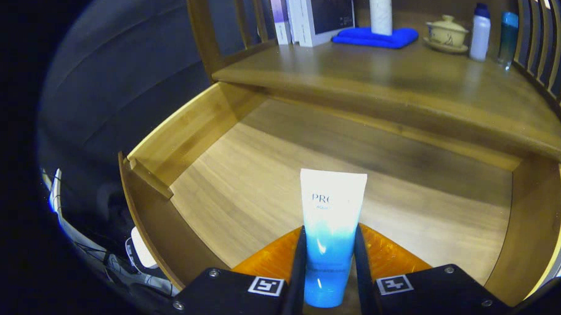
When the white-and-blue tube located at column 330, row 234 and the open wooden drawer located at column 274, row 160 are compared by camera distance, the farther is the open wooden drawer.
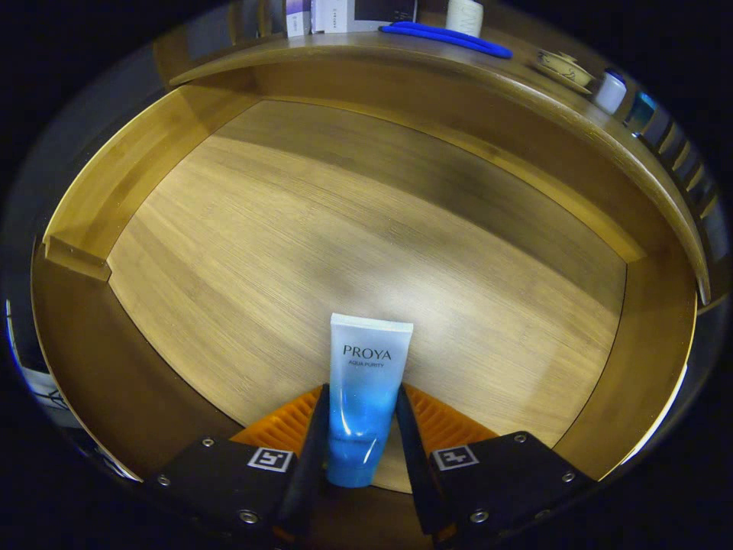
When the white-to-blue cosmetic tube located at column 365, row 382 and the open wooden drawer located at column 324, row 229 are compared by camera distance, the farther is the open wooden drawer.
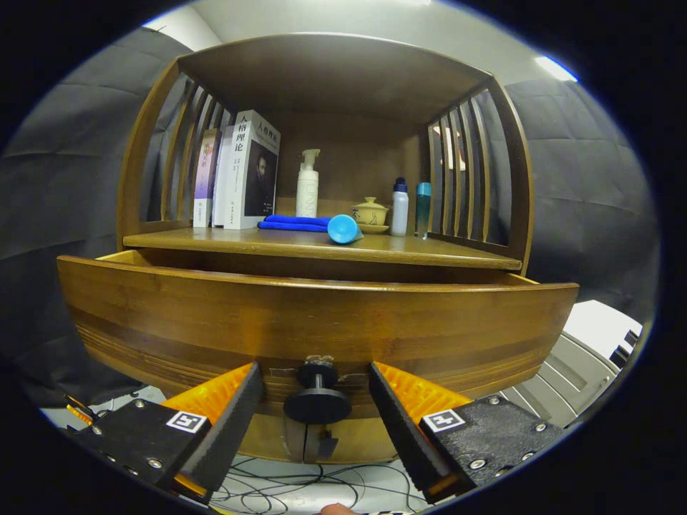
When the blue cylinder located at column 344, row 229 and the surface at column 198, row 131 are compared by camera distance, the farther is the surface at column 198, row 131.
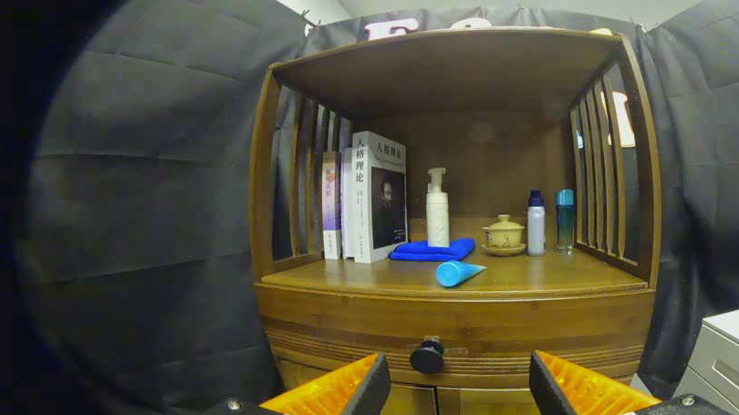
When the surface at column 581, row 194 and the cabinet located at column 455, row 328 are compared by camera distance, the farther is the surface at column 581, row 194.
